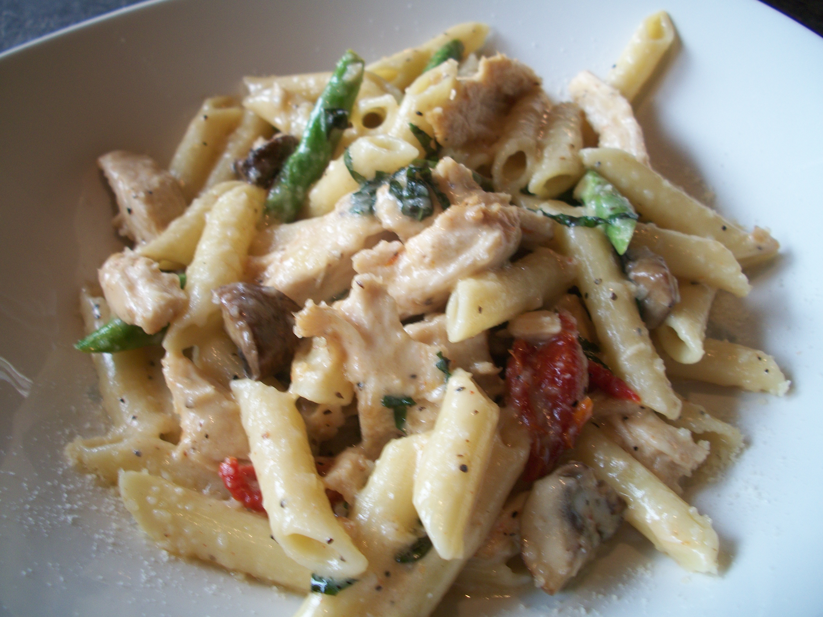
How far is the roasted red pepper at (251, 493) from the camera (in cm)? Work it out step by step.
Opposite edges: (218, 470), (346, 513)
Actual span ≈ 2.8 cm
Span in pixels = √((346 − 218)² + (513 − 470)²) = 135 px
Focal length ≈ 830 px
Depth = focal length × actual span ÷ span in pixels = 830 × 2.8 ÷ 135 = 17.2 cm
